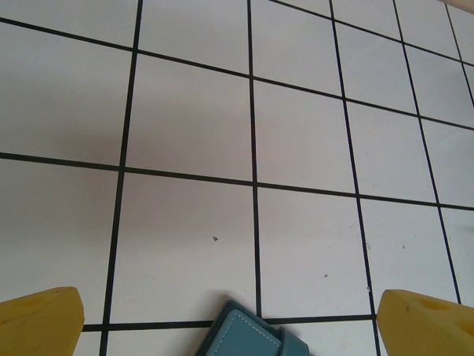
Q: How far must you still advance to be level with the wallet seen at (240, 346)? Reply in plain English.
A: For the fingertips to be even with the wallet seen at (240, 346), the arm must advance 5.7 centimetres.
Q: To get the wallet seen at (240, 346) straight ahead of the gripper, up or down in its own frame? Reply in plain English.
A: In the gripper's own frame, pointing straight at the wallet seen at (240, 346) requires the gripper to move down.
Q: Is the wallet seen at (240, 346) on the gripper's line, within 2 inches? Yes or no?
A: no
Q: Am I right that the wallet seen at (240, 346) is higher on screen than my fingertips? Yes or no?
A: No.
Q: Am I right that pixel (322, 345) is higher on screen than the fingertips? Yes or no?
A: No.
